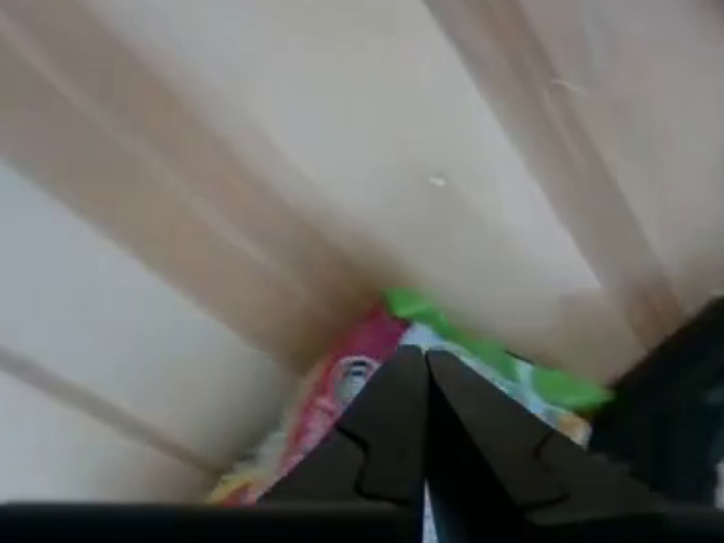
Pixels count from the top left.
**Question:** which is deeper the spot at pixel (48,258) or the spot at pixel (673,408)
**Answer:** the spot at pixel (673,408)

**Question:** How far back is the spot at pixel (508,276) relative to the spot at pixel (254,138), as seen by the camera? Round it. Don't use digits.
**Answer:** five centimetres

**Question:** Say the depth of the spot at pixel (610,4). Round it. Don't use digits.
**Answer:** sixteen centimetres

**Question:** Given the spot at pixel (636,412) and the spot at pixel (260,36), return the one closer to the camera.
**Answer:** the spot at pixel (260,36)

**Question:** Let me check the distance from the spot at pixel (508,276) to the spot at pixel (254,138). Round it. Don't use digits.
**Answer:** nine centimetres

